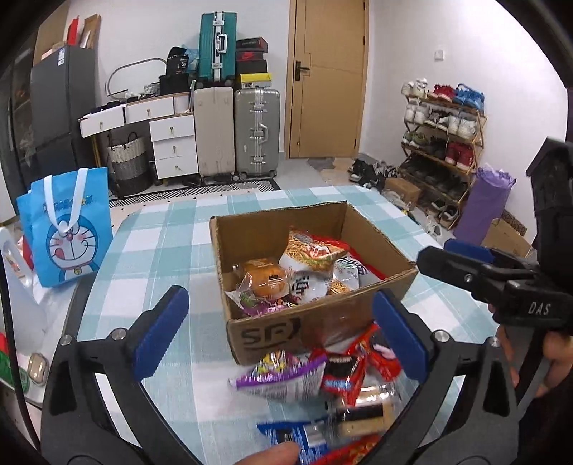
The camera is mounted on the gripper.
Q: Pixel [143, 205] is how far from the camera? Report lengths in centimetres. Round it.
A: ~171 cm
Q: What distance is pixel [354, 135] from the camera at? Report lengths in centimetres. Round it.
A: ~281 cm
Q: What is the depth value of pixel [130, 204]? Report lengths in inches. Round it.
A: ~68 in
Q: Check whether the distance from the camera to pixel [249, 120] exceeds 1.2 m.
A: Yes
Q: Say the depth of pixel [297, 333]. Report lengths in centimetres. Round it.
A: ~22 cm
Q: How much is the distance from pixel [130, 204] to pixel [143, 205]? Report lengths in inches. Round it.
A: ~6 in
